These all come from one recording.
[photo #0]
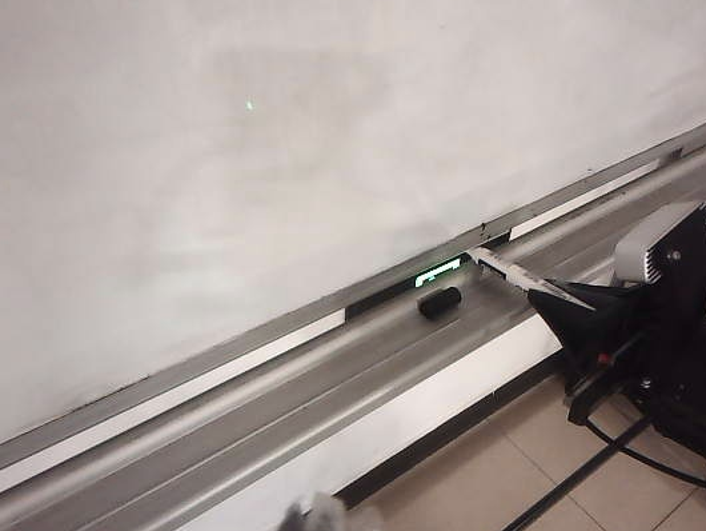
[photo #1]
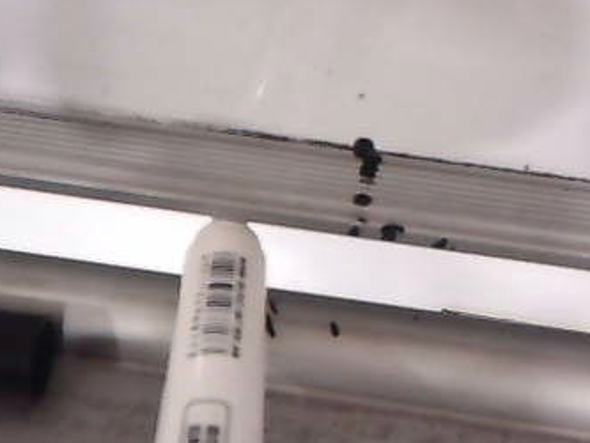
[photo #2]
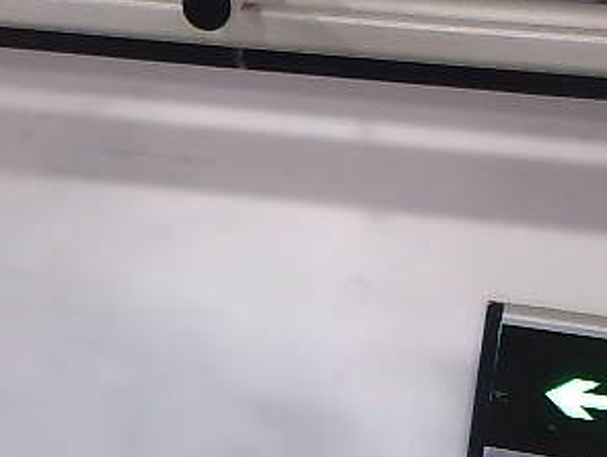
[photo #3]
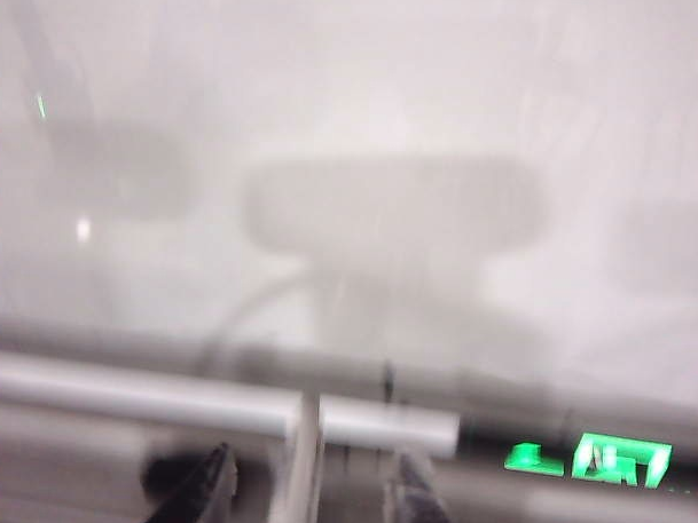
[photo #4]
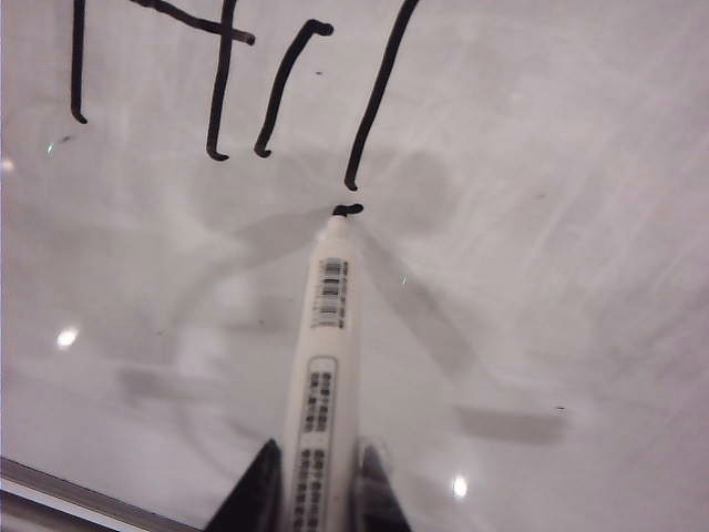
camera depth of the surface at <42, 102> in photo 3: 14.0 cm
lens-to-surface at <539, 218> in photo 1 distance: 13.7 cm
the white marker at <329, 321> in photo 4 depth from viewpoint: 12.1 cm
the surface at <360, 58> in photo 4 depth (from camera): 13.5 cm
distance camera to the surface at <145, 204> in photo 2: 45.0 cm
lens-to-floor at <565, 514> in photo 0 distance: 130.7 cm
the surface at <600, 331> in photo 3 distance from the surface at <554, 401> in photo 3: 3.4 cm
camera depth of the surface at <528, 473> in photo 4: 21.8 cm
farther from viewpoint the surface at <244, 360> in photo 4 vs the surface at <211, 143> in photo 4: the surface at <244, 360> in photo 4
